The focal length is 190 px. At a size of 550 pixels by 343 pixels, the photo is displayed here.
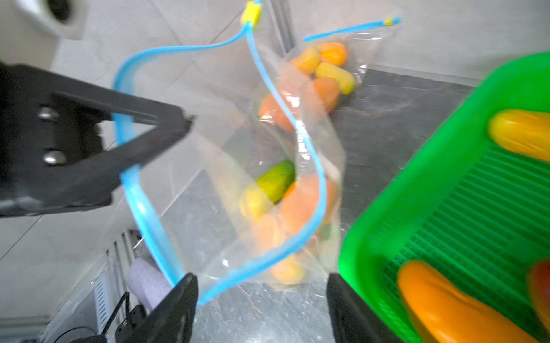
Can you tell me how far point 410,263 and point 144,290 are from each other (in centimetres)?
46.5

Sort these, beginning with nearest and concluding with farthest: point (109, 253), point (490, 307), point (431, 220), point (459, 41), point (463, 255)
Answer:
1. point (490, 307)
2. point (463, 255)
3. point (431, 220)
4. point (459, 41)
5. point (109, 253)

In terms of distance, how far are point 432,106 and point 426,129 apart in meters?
0.05

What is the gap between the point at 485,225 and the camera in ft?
0.79

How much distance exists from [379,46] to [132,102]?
52.7 cm

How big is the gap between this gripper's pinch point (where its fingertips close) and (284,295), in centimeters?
25.8

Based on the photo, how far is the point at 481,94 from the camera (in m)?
0.24

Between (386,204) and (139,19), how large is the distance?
1.733ft

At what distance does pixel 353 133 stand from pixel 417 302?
28.4 centimetres

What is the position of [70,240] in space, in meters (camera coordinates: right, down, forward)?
(-0.477, 0.157, 0.470)

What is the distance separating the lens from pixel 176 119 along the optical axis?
116mm

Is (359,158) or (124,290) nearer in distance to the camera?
(359,158)

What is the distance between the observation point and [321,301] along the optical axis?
0.29m

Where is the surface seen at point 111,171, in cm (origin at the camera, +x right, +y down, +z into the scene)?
(-8.0, 0.0, 10.0)

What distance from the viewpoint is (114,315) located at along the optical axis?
0.40 m

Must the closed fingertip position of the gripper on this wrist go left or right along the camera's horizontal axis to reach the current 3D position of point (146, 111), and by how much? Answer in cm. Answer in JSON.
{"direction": "left", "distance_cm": 6.9}

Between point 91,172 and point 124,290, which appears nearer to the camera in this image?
point 91,172

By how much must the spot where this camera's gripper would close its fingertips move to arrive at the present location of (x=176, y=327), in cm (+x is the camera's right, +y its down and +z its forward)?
(-3.5, 0.5, -2.1)

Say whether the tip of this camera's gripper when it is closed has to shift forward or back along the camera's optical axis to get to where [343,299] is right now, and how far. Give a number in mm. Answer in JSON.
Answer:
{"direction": "back", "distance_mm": 20}

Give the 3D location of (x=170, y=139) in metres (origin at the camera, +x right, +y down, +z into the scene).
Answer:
(-0.056, -0.018, 0.112)

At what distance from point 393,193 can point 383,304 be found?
136 millimetres

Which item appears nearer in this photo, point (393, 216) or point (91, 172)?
point (91, 172)

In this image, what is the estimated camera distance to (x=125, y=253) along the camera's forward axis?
0.50 metres

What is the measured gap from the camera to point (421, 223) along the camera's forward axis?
0.876 feet

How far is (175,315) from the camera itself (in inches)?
2.83

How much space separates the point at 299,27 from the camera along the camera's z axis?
569 millimetres

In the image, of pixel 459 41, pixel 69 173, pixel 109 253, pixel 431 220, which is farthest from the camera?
pixel 109 253
